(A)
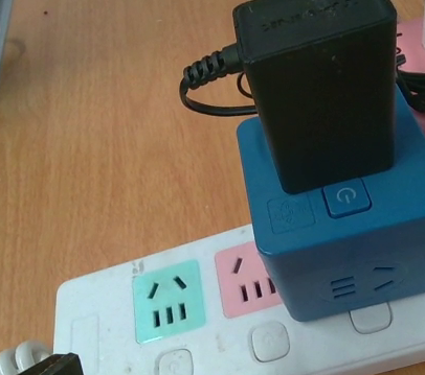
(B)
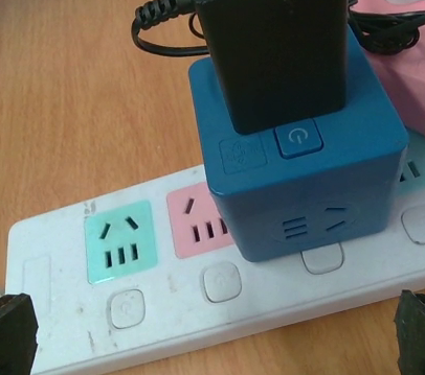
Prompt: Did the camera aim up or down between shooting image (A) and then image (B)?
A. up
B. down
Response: B

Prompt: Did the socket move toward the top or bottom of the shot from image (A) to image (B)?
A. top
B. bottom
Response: A

